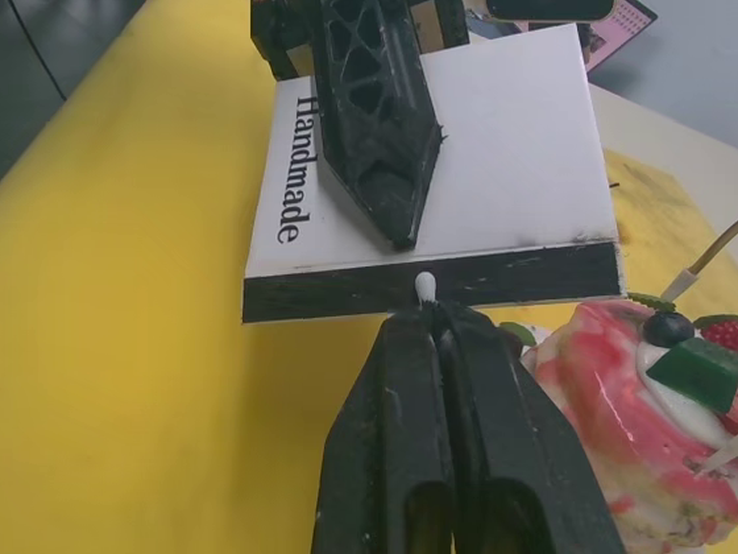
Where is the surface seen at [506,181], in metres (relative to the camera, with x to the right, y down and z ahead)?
(0.032, -0.022, 0.118)

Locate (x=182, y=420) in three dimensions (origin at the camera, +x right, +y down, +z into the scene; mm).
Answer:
(-59, 45, 166)

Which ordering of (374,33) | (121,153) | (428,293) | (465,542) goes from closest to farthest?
(465,542) → (428,293) → (374,33) → (121,153)

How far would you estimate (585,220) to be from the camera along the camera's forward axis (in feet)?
0.357

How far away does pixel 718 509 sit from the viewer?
144 millimetres

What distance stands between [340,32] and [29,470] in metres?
0.144

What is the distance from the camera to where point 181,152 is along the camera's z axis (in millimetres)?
255

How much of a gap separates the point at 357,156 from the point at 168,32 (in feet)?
0.894

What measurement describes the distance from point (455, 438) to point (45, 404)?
13.9cm

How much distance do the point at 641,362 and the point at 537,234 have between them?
76mm

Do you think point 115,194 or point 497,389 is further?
point 115,194

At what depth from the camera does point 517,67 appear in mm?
131

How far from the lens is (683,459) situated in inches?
5.65

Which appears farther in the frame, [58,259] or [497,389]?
[58,259]

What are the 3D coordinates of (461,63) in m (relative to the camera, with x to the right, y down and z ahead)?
(0.025, -0.057, 0.136)

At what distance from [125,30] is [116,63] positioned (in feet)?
0.140

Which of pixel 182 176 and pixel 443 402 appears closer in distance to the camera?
pixel 443 402

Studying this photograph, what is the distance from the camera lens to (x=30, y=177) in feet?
0.692

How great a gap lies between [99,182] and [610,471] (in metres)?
0.223

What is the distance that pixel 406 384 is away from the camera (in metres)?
0.071

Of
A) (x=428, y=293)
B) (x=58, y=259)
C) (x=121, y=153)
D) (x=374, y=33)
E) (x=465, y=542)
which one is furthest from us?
(x=121, y=153)

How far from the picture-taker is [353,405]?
72 millimetres

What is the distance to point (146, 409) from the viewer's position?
16.4 cm
